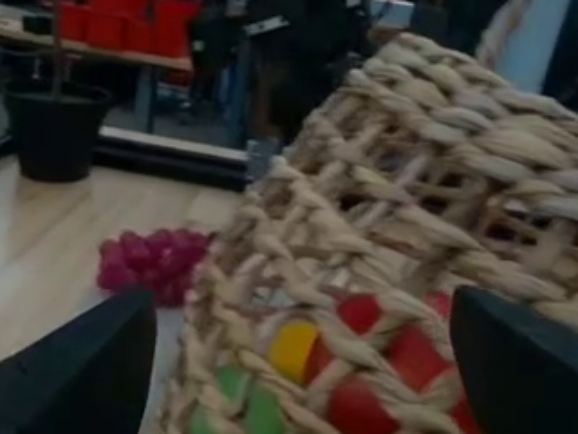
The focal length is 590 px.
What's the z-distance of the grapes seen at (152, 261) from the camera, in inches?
Approximately 17.6 inches
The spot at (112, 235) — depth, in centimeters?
Approximately 57.7 centimeters
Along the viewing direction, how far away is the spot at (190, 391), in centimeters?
Approximately 18.3 centimeters
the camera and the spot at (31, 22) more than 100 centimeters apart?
Yep
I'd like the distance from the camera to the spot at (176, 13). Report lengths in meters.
Approximately 2.354 meters
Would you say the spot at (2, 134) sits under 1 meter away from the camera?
Yep
